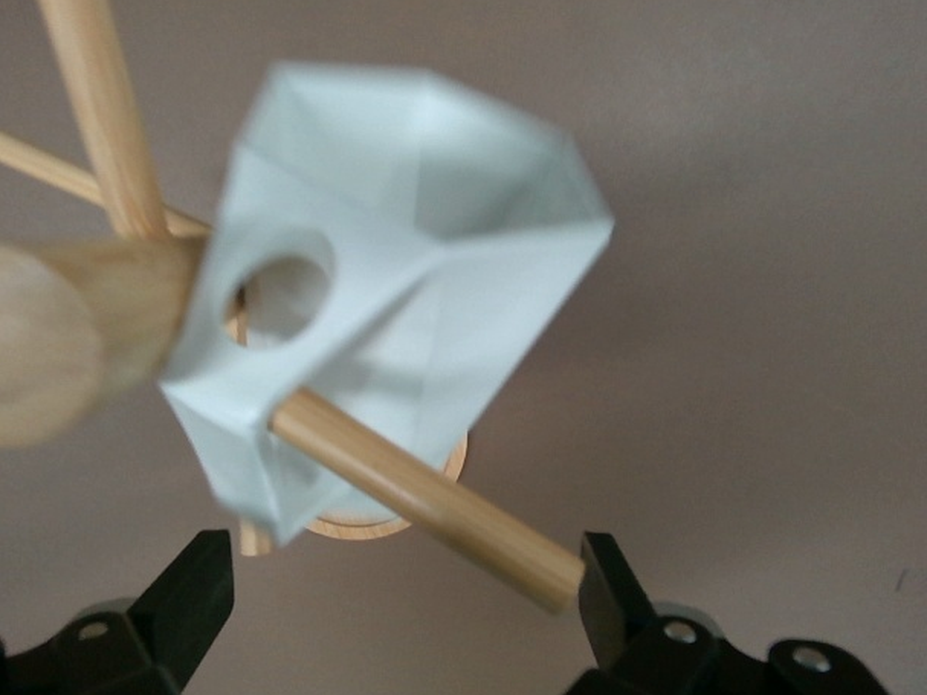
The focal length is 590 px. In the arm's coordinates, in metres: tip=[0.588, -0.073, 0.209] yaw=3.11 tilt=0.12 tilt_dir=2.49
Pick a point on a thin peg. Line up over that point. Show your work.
Thin peg: pixel (439, 506)
Going straight down, the gripper lands at: (394, 390)
Error right in the picture ~ 0.005 m
Error up in the picture ~ 0.047 m, ignoring height (the point only appears below the landing spot because of the viewpoint)
Picture right, in the arm's axes = (cos(yaw), sin(yaw)) = (cos(3.11), sin(3.11)) = (-1.000, 0.032)
Picture up, in the arm's axes = (-sin(yaw), cos(yaw)) = (-0.032, -1.000)
Move = error right * picture right + error up * picture up = 0.005 * (-1.000, 0.032) + 0.047 * (-0.032, -1.000) = (-0.007, -0.047) m
New position = tip + move = (0.588, -0.073) + (-0.007, -0.047) = (0.581, -0.120) m
Distance to move = sqrt((-0.007)**2 + (-0.047)**2) = 0.048 m
Lined up before the move (within 0.02 m)? 0.048 >= 0.02, so no
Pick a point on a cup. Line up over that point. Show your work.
Cup: pixel (410, 263)
Going straight down, the gripper lands at: (394, 390)
Error right in the picture ~ 0.002 m
Error up in the picture ~ 0.084 m
Picture right, in the arm's axes = (cos(yaw), sin(yaw)) = (cos(3.11), sin(3.11)) = (-1.000, 0.032)
Picture up, in the arm's axes = (-sin(yaw), cos(yaw)) = (-0.032, -1.000)
Move = error right * picture right + error up * picture up = 0.002 * (-1.000, 0.032) + 0.084 * (-0.032, -1.000) = (-0.005, -0.084) m
New position = tip + move = (0.588, -0.073) + (-0.005, -0.084) = (0.583, -0.157) m
Distance to move = sqrt((-0.005)**2 + (-0.084)**2) = 0.084 m
Lined up before the move (within 0.02 m)? 0.084 >= 0.02, so no
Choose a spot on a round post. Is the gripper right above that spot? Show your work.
Round post: pixel (41, 339)
Going straight down, the gripper lands at: (394, 390)
Error right in the picture ~ -0.042 m
Error up in the picture ~ 0.077 m
Picture right, in the arm's axes = (cos(yaw), sin(yaw)) = (cos(3.11), sin(3.11)) = (-1.000, 0.032)
Picture up, in the arm's axes = (-sin(yaw), cos(yaw)) = (-0.032, -1.000)
Move = error right * picture right + error up * picture up = -0.042 * (-1.000, 0.032) + 0.077 * (-0.032, -1.000) = (0.040, -0.078) m
New position = tip + move = (0.588, -0.073) + (0.040, -0.078) = (0.628, -0.151) m
Distance to move = sqrt(0.040**2 + (-0.078)**2) = 0.088 m
Lined up (within 0.02 m)? 0.088 >= 0.02, so no
